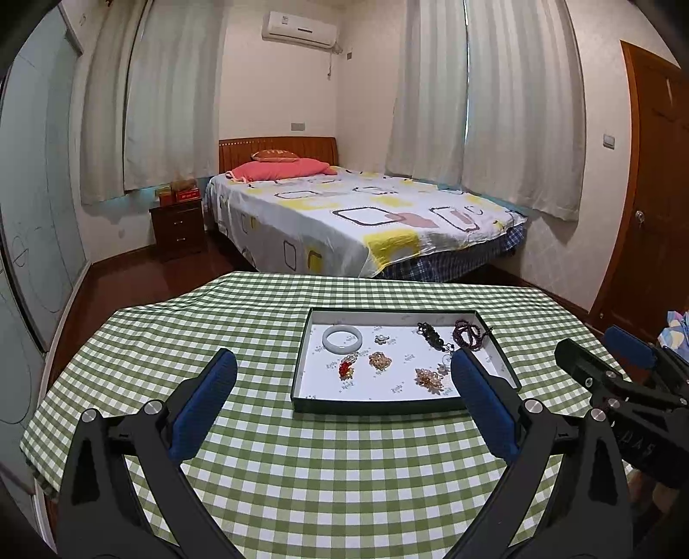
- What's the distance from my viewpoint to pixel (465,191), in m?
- 1.82 m
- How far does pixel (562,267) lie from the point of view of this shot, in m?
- 1.37 m
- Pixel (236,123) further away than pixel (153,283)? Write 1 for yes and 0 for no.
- 1
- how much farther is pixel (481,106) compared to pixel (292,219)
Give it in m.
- 0.45 m
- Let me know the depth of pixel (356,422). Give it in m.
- 0.31 m
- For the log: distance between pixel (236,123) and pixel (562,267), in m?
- 3.05 m
